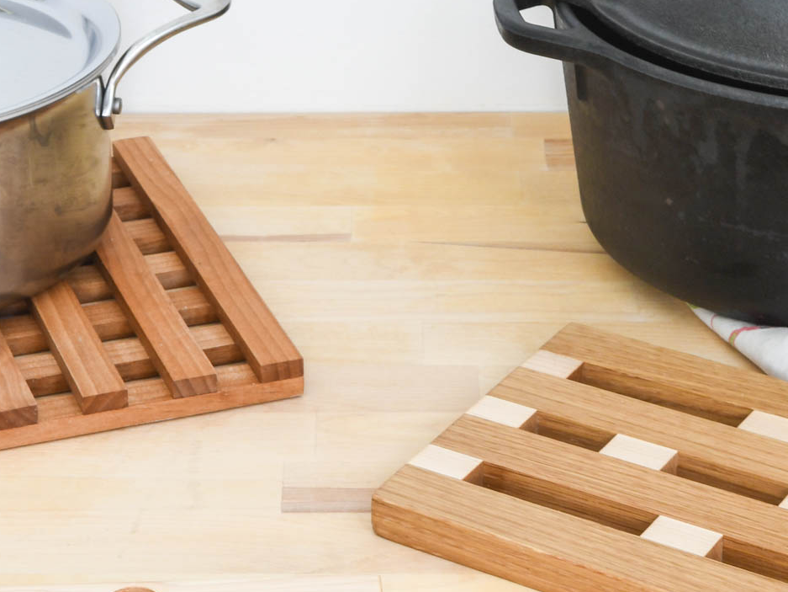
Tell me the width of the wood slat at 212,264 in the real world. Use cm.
1.7 centimetres or so.

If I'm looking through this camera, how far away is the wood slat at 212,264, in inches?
I'd say 39.3 inches.

